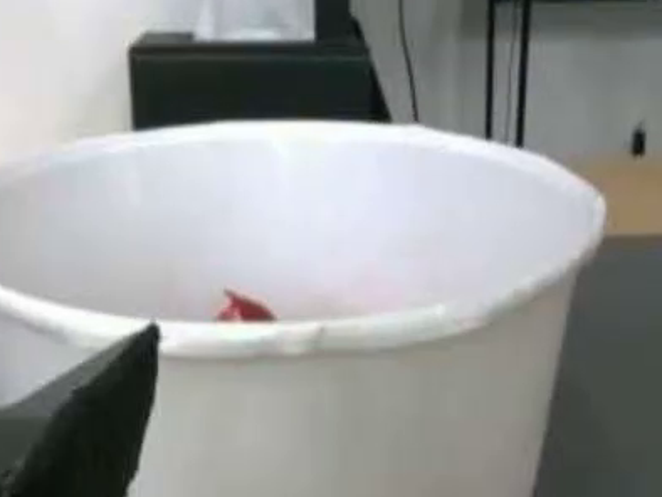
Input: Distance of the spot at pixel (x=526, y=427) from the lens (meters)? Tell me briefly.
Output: About 0.267m.
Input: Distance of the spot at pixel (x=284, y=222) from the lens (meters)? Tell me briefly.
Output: About 0.404m.
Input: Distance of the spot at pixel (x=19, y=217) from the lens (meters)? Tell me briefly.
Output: About 0.332m.
